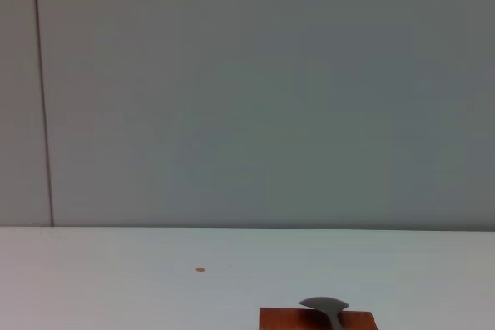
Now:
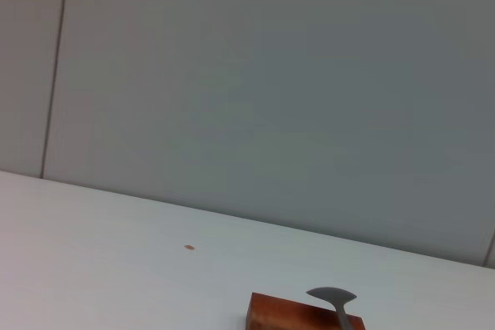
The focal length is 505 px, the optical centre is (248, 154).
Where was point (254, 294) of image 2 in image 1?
[261, 309]
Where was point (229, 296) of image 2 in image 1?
[241, 313]
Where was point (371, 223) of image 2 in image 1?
[379, 209]
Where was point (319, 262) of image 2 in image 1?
[331, 259]
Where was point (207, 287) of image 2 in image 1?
[219, 307]
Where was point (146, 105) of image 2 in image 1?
[136, 137]
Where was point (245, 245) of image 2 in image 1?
[255, 256]
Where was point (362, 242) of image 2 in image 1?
[374, 229]
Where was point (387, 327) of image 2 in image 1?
[403, 315]
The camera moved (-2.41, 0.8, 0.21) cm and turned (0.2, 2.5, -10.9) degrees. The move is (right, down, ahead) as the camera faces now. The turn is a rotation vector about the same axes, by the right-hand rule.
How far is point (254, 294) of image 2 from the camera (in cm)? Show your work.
In image 1: (261, 309)
Lens distortion: small
Without the rotation = (261, 309) rotated by (-0.2, -2.5, 10.9) degrees = (209, 309)
Disparity in x = 209 − 254 = -45 px
Pixels from centre = 209 − 248 = -39 px
Depth = (focal length × move right − pixels from centre × move ahead) / disparity = (505 × (-2.41) − (-39) × 0.21) / (-45) = (-1217.05 − (-8.19)) / (-45) = -1208.86 / (-45) = 26.9 cm
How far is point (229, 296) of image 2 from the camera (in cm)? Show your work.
In image 1: (241, 313)
Lens distortion: small
Without the rotation = (241, 313) rotated by (-0.2, -2.5, 10.9) degrees = (189, 309)
Disparity in x = 189 − 229 = -40 px
Pixels from centre = 189 − 248 = -59 px
Depth = (focal length × move right − pixels from centre × move ahead) / disparity = (505 × (-2.41) − (-59) × 0.21) / (-40) = (-1217.05 − (-12.39)) / (-40) = -1204.66 / (-40) = 30.1 cm
